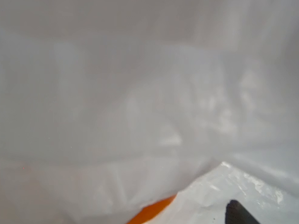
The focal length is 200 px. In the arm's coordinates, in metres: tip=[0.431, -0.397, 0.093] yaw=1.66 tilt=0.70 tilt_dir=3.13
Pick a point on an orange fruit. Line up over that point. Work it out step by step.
Orange fruit: at (141, 219)
Where the gripper would land: (139, 185)
Gap right in the picture ≈ 0.002 m
Gap up in the picture ≈ -0.023 m
Picture right, in the arm's axes = (cos(yaw), sin(yaw)) = (cos(1.66), sin(1.66)) = (-0.089, 0.996)
Picture up, in the arm's axes = (-sin(yaw), cos(yaw)) = (-0.996, -0.089)
Move = gap right × picture right + gap up × picture up = 0.002 × (-0.089, 0.996) + (-0.023) × (-0.996, -0.089) = (0.023, 0.004) m
Target = tip + move = (0.431, -0.397) + (0.023, 0.004) = (0.454, -0.393) m
Length of the move = √(0.023² + 0.004²) = 0.023 m
Lined up before moving (within 0.02 m)? 0.023 ≥ 0.02, so no
